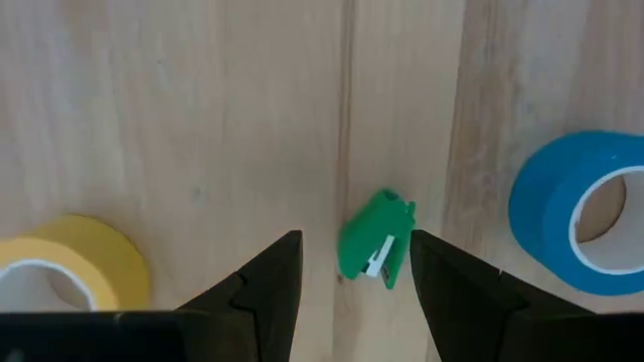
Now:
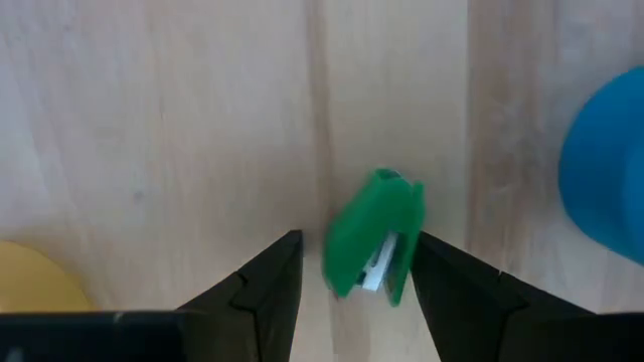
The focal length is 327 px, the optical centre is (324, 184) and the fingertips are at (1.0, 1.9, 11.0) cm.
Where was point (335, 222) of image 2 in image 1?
[347, 224]
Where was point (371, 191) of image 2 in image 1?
[379, 207]
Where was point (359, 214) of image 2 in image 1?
[369, 220]
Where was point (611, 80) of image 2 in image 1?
[553, 140]
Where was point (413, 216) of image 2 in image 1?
[407, 226]
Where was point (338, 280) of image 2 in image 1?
[347, 268]
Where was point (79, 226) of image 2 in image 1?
[146, 211]
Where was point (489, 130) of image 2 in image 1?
[463, 168]
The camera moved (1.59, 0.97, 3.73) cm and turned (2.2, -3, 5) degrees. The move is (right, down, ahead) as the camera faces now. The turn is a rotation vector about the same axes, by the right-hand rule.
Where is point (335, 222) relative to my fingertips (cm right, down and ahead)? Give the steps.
In image 1: (347, 224)
Lens distortion: small
With the camera's turn undone = (347, 224) rotated by (-2.2, 3, -5) degrees = (368, 234)
Shift in x = 368 - 335 = 33 px
Pixels from centre = 368 - 324 = 44 px
Depth = (focal length * move right - pixels from centre * move ahead) / shift = (327 * 1.59 - 44 * 3.73) / 33 = (519.93 - 164.12) / 33 = 355.81 / 33 = 10.8 cm
Right of the camera = (x - centre x) * depth / focal length = (335 - 324) * 10.8 / 327 = 0.4 cm
Down from the camera = (y - centre y) * depth / focal length = (222 - 184) * 10.8 / 327 = 1.3 cm
From the fingertips = (right, down, depth) - fingertips = (0.4, 1.3, 10.8) - (1.0, 1.9, 11.0) = (-0.6, -0.6, -0.2) cm
Would the fingertips close on that exact spot? yes
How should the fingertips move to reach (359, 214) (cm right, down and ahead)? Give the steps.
In image 1: (369, 220)
Lens distortion: small
With the camera's turn undone = (369, 220) rotated by (-2.2, 3, -5) degrees = (390, 228)
Shift in x = 390 - 359 = 31 px
Pixels from centre = 390 - 324 = 66 px
Depth = (focal length * move right - pixels from centre * move ahead) / shift = (327 * 1.59 - 66 * 3.73) / 31 = (519.93 - 246.18) / 31 = 273.75 / 31 = 8.8 cm
Right of the camera = (x - centre x) * depth / focal length = (359 - 324) * 8.8 / 327 = 0.9 cm
Down from the camera = (y - centre y) * depth / focal length = (214 - 184) * 8.8 / 327 = 0.8 cm
From the fingertips = (right, down, depth) - fingertips = (0.9, 0.8, 8.8) - (1.0, 1.9, 11.0) = (-0.1, -1.1, -2.2) cm
Would the fingertips close on that exact spot? maybe
